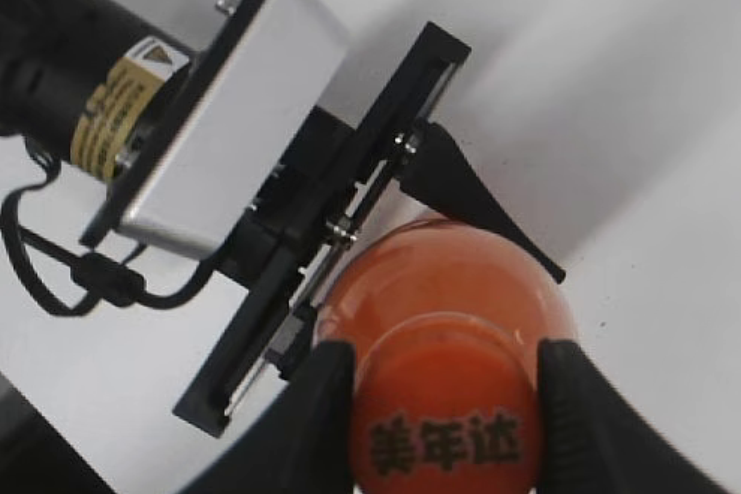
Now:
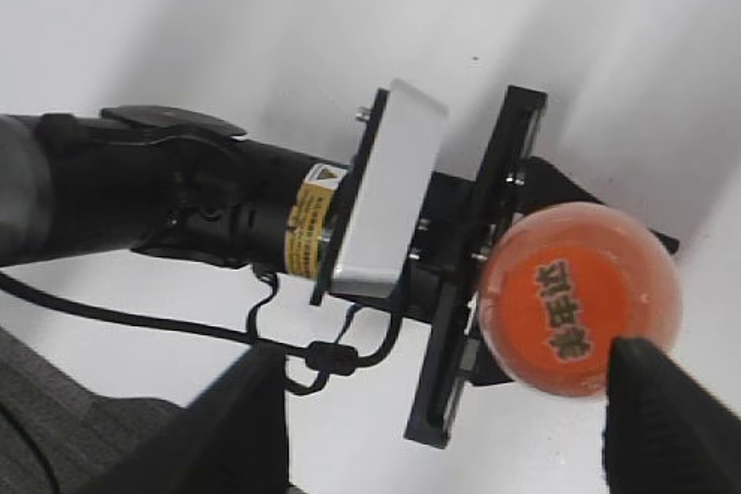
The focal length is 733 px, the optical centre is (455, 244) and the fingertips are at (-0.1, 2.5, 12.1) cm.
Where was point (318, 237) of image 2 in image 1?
[124, 138]
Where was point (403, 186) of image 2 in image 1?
[262, 128]
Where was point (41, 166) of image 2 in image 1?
out of view
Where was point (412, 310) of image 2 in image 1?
[229, 266]
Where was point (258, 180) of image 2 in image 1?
[57, 34]
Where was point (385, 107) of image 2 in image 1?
[263, 3]
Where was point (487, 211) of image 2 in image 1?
[360, 173]
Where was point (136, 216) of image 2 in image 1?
out of view
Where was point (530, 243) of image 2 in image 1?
[411, 272]
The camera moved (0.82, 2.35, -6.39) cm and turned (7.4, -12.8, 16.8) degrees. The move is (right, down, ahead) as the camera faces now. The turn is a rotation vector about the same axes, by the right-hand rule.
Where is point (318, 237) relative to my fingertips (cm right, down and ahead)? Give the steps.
In image 1: (124, 138)
Lens distortion: small
Without the rotation = (124, 138) rotated by (-7.4, 12.8, -16.8) degrees = (303, 306)
Disparity in y = 306 − 237 = 69 px
Pixels from centre = 306 − 244 = 62 px
Depth = (focal length × move down − pixels from centre × move ahead) ÷ disparity = (733 × 2.35 − 62 × (-6.39)) ÷ 69 = (1722.55 − (-396.18)) ÷ 69 = 2118.73 ÷ 69 = 30.7 cm
Right of the camera = (x − centre x) × depth ÷ focal length = (318 − 455) × 30.7 ÷ 733 = -5.7 cm
Down from the camera = (y − centre y) × depth ÷ focal length = (237 − 244) × 30.7 ÷ 733 = -0.3 cm
From the fingertips = (right, down, depth) − fingertips = (-5.7, -0.3, 30.7) − (-0.1, 2.5, 12.1) = (-5.6, -2.8, 18.6) cm
Between the fingers? no
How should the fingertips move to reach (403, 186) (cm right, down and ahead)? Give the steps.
In image 1: (262, 128)
Lens distortion: small
Without the rotation = (262, 128) rotated by (-7.4, 12.8, -16.8) degrees = (418, 260)
Disparity in y = 260 − 186 = 74 px
Pixels from centre = 260 − 244 = 16 px
Depth = (focal length × move down − pixels from centre × move ahead) ÷ disparity = (733 × 2.35 − 16 × (-6.39)) ÷ 74 = (1722.55 − (-102.24)) ÷ 74 = 1824.79 ÷ 74 = 24.7 cm
Right of the camera = (x − centre x) × depth ÷ focal length = (403 − 455) × 24.7 ÷ 733 = -1.8 cm
Down from the camera = (y − centre y) × depth ÷ focal length = (186 − 244) × 24.7 ÷ 733 = -2.0 cm
From the fingertips = (right, down, depth) − fingertips = (-1.8, -2.0, 24.7) − (-0.1, 2.5, 12.1) = (-1.7, -4.5, 12.6) cm
Between the fingers? no
